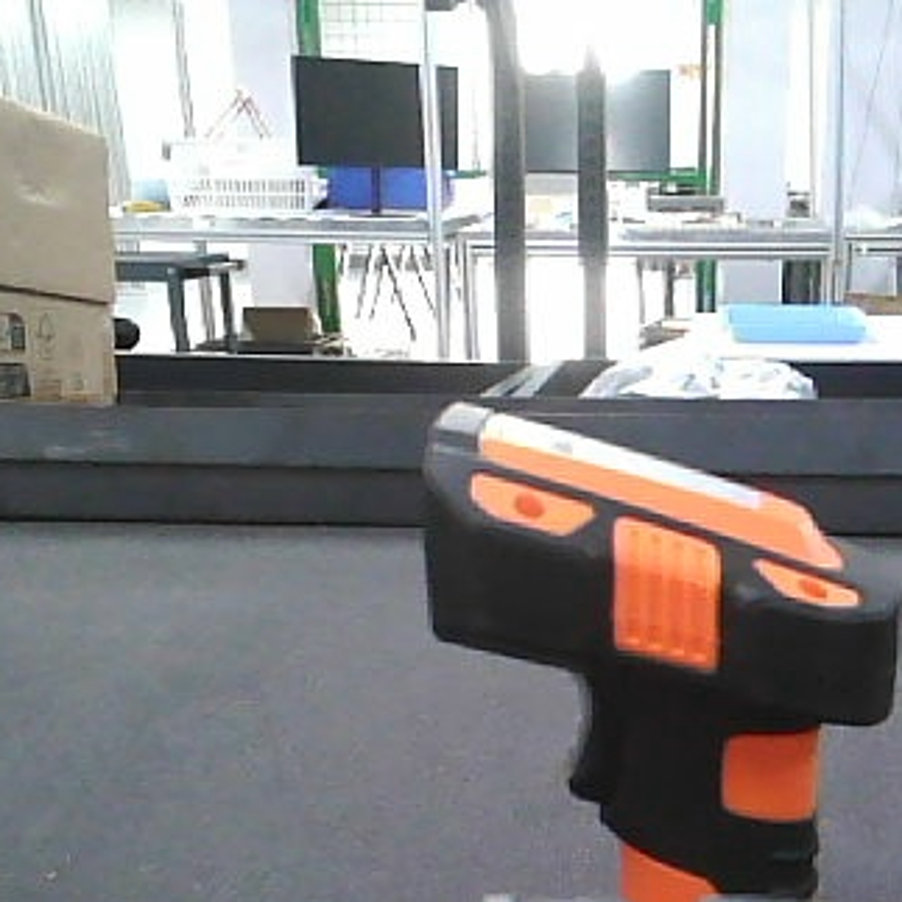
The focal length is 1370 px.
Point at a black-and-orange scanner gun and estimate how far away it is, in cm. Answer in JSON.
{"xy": [721, 629], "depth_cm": 26.3}
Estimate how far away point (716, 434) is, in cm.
88.9
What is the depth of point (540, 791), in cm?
53.9
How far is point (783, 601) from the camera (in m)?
0.26
